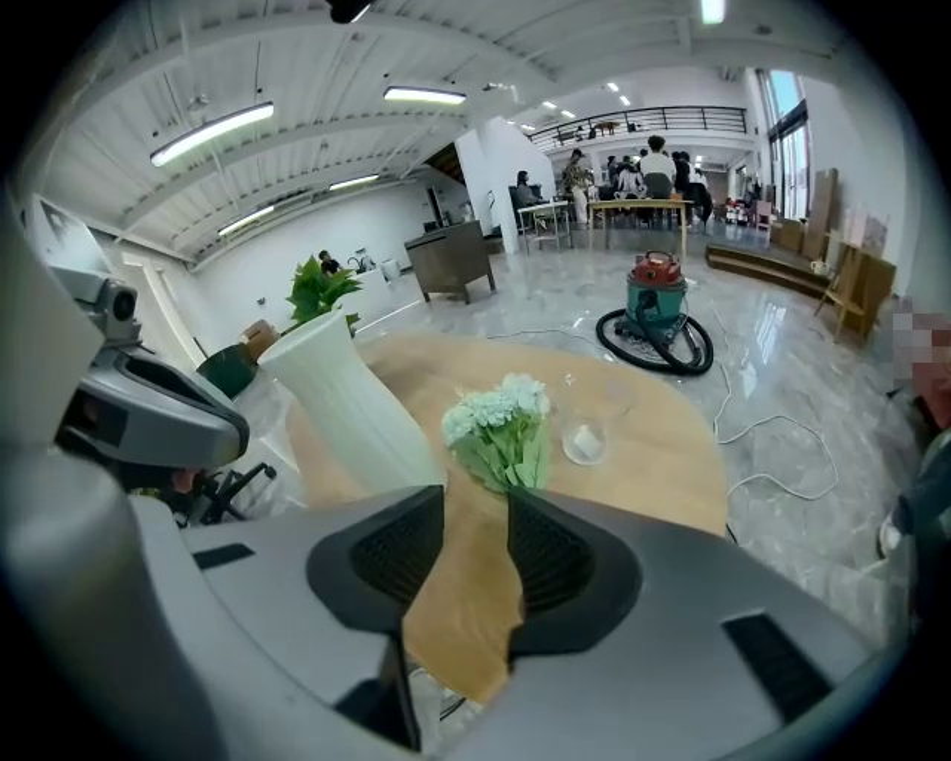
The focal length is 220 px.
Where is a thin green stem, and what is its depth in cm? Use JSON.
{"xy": [502, 422], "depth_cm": 22.9}
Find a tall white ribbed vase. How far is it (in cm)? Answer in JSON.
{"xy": [357, 400], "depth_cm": 16.5}
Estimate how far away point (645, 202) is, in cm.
180.2
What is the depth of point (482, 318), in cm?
184.0
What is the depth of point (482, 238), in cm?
202.2
